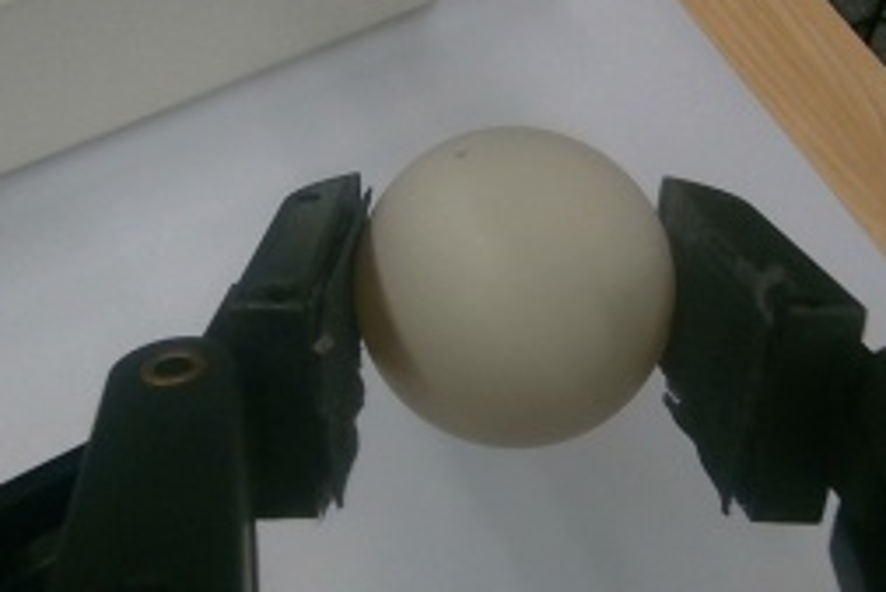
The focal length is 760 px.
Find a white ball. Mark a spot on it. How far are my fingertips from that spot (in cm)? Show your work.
Where the fingertips would meet: pixel (492, 257), depth ≈ 11.2 cm
White ball: pixel (513, 257), depth ≈ 8.1 cm
Ahead = object depth − fingertip depth = 8.1 − 11.2 = -3.1 cm
Right of the fingertips ≈ 0.0 cm
Down from the fingertips ≈ -0.2 cm
Total distance = √(ahead² + right² + down²) = √((-3.1)² + 0.0² + (-0.2)²) = 3.1 cm
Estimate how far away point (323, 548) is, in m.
0.24
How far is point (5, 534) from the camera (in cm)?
6.4
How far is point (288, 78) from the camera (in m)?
0.31
